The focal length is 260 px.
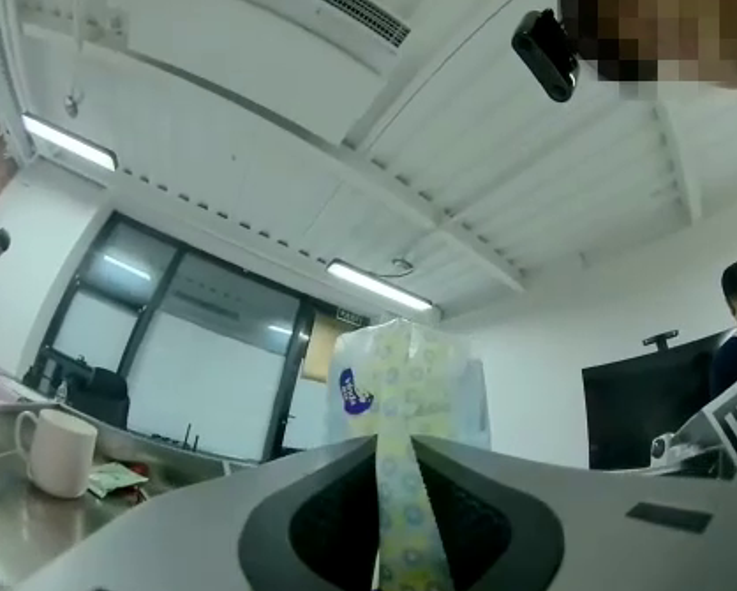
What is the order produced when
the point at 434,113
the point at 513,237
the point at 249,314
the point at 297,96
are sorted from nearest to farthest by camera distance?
1. the point at 297,96
2. the point at 434,113
3. the point at 513,237
4. the point at 249,314

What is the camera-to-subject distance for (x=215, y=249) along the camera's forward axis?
3.082 m

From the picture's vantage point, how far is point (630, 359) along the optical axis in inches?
58.26

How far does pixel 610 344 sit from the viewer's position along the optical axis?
6.173 ft

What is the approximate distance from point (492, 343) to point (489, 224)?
151.3 centimetres

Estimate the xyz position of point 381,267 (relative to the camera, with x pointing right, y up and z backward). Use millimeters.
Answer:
(163, 358, -3337)

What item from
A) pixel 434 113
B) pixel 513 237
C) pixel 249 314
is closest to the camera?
pixel 434 113

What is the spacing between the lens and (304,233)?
2.983 meters

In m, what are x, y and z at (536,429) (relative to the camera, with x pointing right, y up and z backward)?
(1.636, -1.335, -2.144)

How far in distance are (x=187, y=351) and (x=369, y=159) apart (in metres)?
2.721

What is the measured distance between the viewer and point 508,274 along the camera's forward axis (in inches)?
109.42

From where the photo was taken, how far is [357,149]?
1.902 metres

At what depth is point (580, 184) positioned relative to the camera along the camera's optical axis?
1.683 metres

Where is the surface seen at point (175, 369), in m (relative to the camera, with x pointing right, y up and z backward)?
(-2.104, -0.787, -2.534)

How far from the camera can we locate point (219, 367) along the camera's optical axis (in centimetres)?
281.2

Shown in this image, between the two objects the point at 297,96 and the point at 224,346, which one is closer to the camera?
the point at 297,96

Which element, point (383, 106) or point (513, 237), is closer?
point (383, 106)

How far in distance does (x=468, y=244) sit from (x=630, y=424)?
2085 mm

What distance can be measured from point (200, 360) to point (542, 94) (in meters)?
3.853

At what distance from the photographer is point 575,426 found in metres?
1.851

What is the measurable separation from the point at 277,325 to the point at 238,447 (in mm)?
1528

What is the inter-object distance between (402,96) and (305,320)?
2.877m

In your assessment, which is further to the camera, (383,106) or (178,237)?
(178,237)
